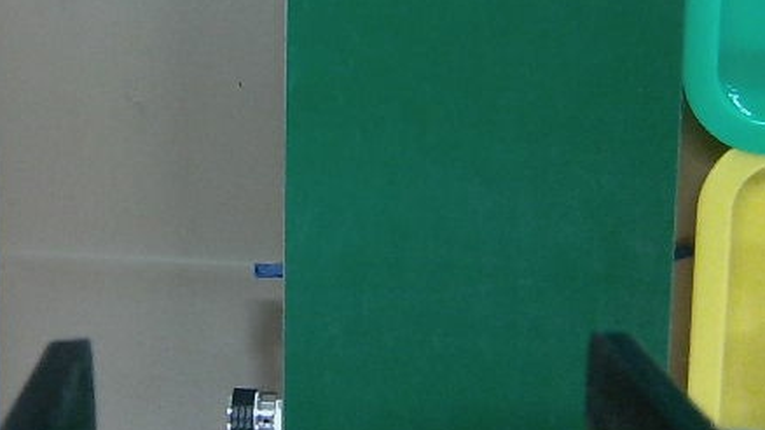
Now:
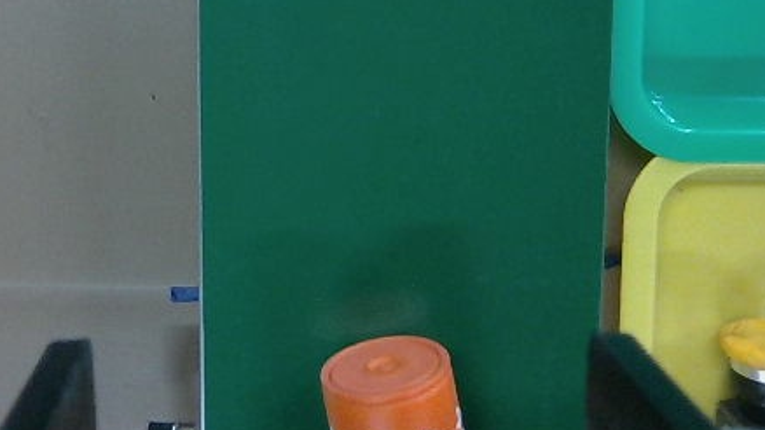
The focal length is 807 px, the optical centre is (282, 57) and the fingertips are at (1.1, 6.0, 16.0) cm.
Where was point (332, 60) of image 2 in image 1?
[410, 58]
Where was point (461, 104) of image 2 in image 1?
[535, 101]
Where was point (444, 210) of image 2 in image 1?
[516, 203]
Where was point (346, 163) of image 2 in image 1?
[422, 155]
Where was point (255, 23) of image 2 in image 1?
[338, 19]
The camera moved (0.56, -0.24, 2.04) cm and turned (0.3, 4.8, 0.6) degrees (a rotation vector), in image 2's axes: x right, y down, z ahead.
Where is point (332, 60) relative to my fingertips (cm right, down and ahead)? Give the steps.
Same point in image 1: (410, 58)
Lens distortion: small
With the camera's turn undone = (410, 58) rotated by (-0.3, -4.8, -0.6) degrees = (341, 61)
Disparity in x = 341 - 332 = 9 px, too small to triangulate
Depth by eye ≈ 28.9 cm
Right of the camera = (x - centre x) × depth / focal length = (332 - 282) × 28.9 / 807 = 1.8 cm
Down from the camera = (y - centre y) × depth / focal length = (60 - 57) × 28.9 / 807 = 0.1 cm
From the fingertips = (right, down, depth) - fingertips = (1.8, 0.1, 28.9) - (1.1, 6.0, 16.0) = (0.7, -5.9, 12.9) cm
Between the fingers? no
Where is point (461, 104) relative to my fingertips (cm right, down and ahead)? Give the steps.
Same point in image 1: (535, 101)
Lens distortion: small
With the camera's turn undone = (535, 101) rotated by (-0.3, -4.8, -0.6) degrees = (463, 102)
Disparity in x = 463 - 461 = 2 px, too small to triangulate
Depth by eye ≈ 29.1 cm
Right of the camera = (x - centre x) × depth / focal length = (461 - 282) × 29.1 / 807 = 6.5 cm
Down from the camera = (y - centre y) × depth / focal length = (104 - 57) × 29.1 / 807 = 1.7 cm
From the fingertips = (right, down, depth) - fingertips = (6.5, 1.7, 29.1) - (1.1, 6.0, 16.0) = (5.4, -4.3, 13.1) cm
Between the fingers? no
